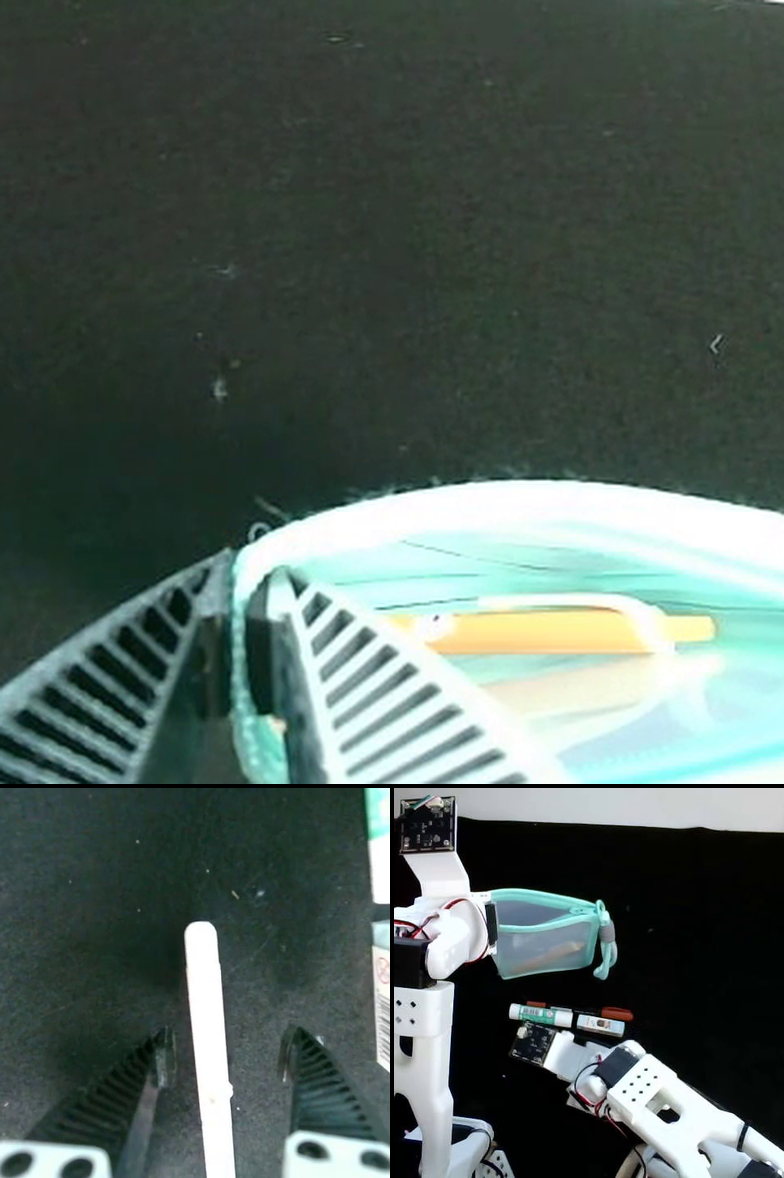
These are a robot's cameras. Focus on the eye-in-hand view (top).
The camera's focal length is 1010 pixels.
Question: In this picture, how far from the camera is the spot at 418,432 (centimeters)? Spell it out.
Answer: Thirty-one centimetres.

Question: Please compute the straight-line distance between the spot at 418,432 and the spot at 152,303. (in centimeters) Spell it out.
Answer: Nine centimetres.

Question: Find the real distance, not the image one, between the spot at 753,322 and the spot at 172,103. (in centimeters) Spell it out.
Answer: Twenty centimetres.

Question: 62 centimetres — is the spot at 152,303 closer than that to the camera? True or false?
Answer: True.

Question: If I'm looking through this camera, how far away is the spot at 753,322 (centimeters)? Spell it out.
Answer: Thirty-four centimetres.

